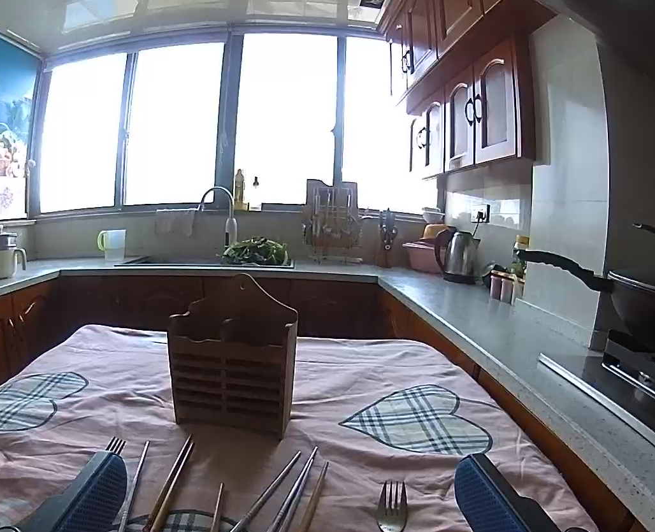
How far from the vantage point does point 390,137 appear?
2318 mm

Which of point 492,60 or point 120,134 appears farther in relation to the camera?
point 120,134

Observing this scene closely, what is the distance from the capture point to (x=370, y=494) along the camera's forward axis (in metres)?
0.327

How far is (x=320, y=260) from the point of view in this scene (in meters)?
1.969

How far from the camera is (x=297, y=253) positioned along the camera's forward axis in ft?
6.800

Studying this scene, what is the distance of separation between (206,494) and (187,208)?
2.087m

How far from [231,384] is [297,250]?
5.466ft

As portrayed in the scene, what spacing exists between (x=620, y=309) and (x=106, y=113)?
8.851 feet

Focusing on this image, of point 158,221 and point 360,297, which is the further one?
point 158,221

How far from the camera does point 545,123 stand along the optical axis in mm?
954

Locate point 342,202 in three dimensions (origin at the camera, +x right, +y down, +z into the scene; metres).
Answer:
(0.078, -0.319, 1.967)

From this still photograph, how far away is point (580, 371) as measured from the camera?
1.783 ft

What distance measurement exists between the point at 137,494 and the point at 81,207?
7.881ft

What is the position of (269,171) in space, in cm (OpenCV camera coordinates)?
(-32.7, -56.8, 226.4)

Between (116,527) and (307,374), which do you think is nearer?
(116,527)

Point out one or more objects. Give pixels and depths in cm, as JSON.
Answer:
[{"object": "kettle", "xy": [460, 254], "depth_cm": 163.9}]

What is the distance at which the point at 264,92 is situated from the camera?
223.3cm

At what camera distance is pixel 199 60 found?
216.6 centimetres
